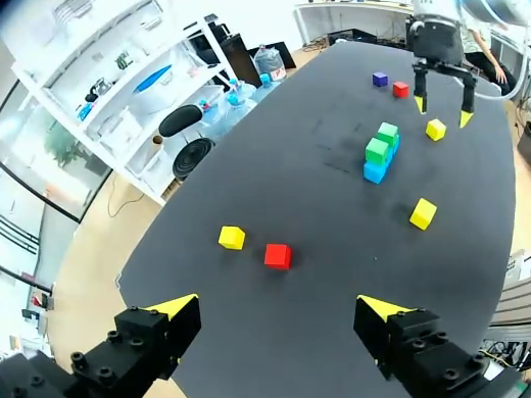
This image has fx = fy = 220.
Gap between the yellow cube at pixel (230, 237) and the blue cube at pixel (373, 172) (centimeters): 22.5
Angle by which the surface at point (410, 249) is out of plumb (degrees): 90
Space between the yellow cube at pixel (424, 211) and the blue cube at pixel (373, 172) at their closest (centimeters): 7.6
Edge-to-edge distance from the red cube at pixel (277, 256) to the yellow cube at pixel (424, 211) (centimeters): 19.0
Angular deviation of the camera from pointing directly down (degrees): 37
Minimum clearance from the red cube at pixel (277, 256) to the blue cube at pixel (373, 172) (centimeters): 17.4
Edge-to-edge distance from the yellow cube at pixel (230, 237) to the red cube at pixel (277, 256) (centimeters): 5.6
